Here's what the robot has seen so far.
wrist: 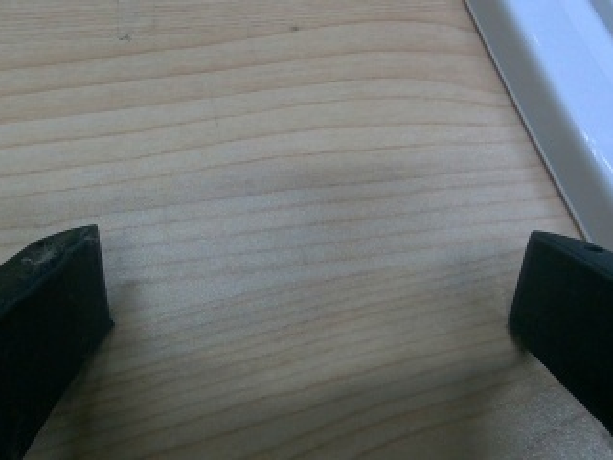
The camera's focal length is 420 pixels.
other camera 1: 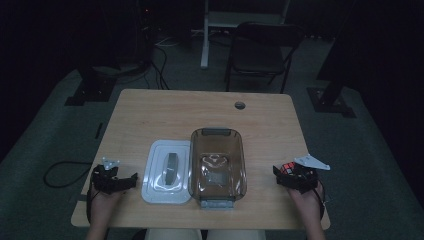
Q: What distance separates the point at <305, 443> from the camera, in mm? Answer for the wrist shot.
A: 86
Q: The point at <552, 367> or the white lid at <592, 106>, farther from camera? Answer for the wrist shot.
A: white lid at <592, 106>
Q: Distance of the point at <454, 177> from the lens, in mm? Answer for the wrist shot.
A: 117
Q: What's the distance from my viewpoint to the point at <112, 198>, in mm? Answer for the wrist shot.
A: 106
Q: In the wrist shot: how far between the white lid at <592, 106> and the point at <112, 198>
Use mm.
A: 132
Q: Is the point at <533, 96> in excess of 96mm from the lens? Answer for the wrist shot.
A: Yes
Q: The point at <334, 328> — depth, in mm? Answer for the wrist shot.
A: 97
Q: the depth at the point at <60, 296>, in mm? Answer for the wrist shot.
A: 65
